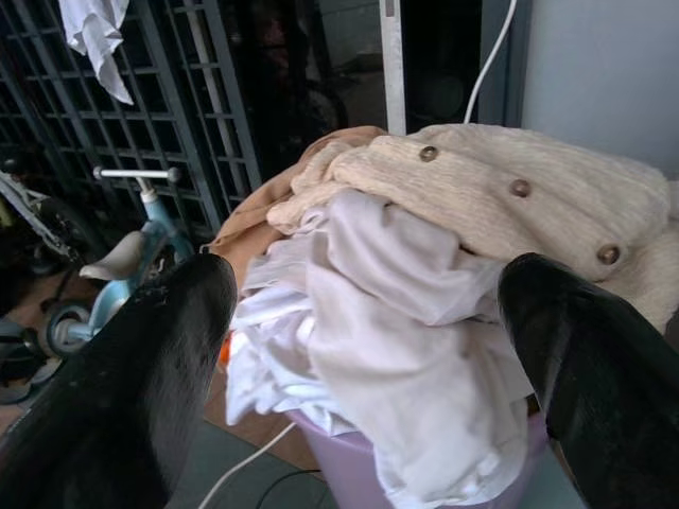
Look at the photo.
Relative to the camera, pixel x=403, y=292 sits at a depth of 10 in.
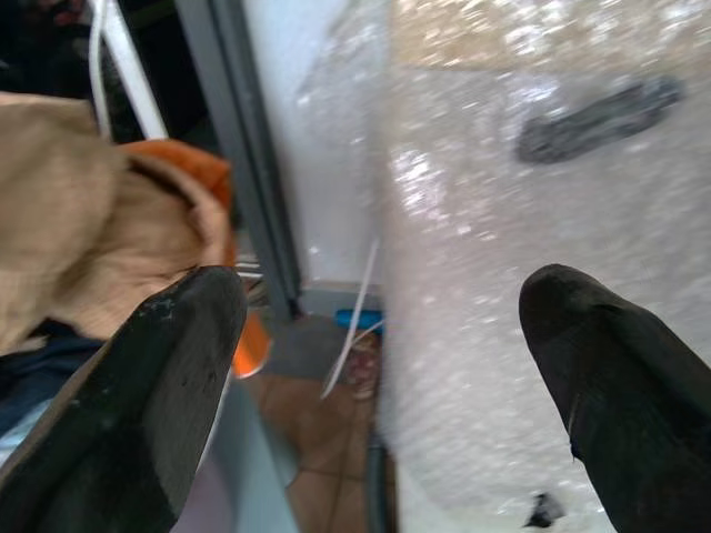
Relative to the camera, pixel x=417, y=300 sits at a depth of 10 in.
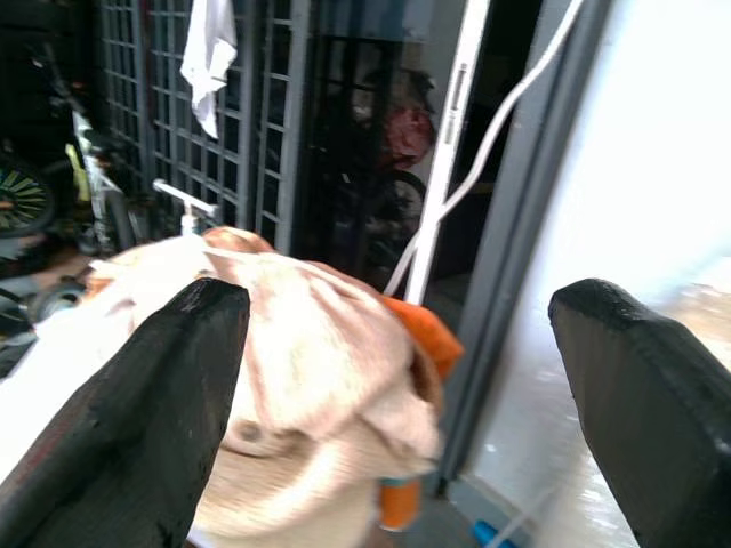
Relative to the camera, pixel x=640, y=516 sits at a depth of 3 in.
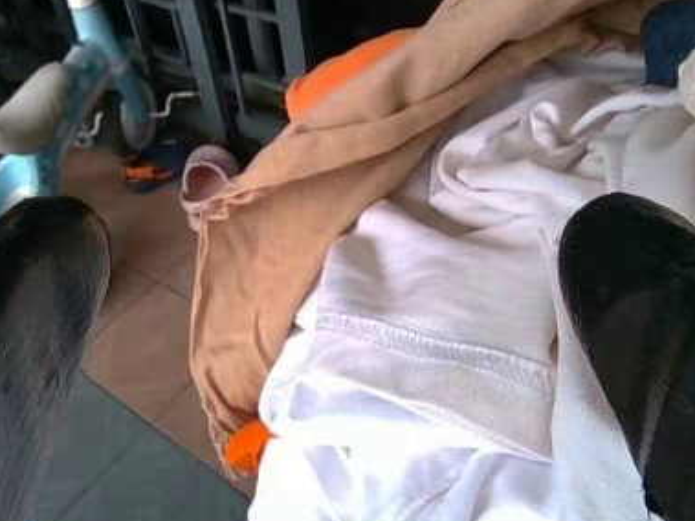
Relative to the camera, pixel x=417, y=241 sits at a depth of 9 in.
